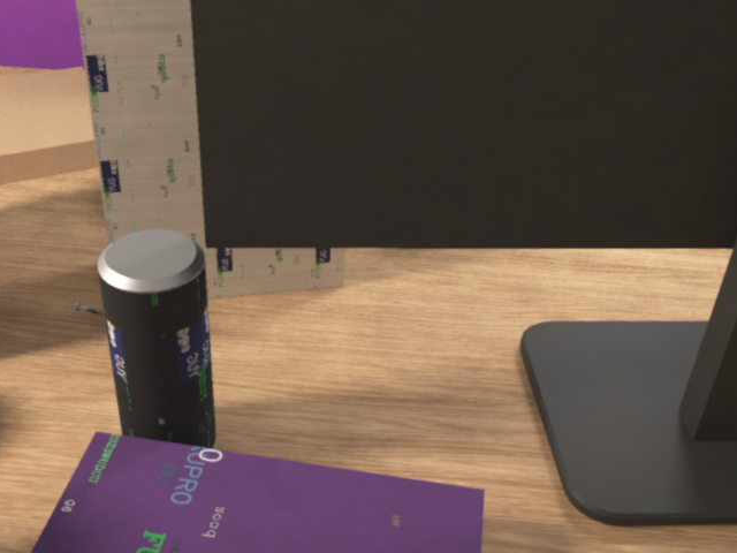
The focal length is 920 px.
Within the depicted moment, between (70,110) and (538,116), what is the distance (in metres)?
0.518

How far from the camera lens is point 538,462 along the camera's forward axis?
1.769 ft

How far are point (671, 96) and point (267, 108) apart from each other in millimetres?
192

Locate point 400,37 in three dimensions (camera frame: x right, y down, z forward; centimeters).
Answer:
(1.4, -10.8, 41.7)

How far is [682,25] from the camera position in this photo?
0.424 meters

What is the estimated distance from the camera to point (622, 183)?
18.53 inches

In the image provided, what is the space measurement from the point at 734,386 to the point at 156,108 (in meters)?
0.373

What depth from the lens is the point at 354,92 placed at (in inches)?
16.96

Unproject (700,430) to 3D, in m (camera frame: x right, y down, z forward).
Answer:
(0.193, 0.089, 0.541)

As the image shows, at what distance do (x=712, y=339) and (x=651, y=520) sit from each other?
106 mm

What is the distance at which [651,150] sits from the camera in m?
0.461

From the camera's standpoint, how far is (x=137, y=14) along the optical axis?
1.715 feet

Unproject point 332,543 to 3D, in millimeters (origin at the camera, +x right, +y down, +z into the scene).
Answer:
(-17, 128, 441)

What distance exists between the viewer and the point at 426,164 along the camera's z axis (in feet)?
1.496

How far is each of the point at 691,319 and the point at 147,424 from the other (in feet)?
1.274

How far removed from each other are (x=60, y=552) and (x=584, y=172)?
31.3cm

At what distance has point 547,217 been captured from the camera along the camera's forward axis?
1.572 ft

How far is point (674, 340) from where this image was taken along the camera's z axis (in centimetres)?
62.3
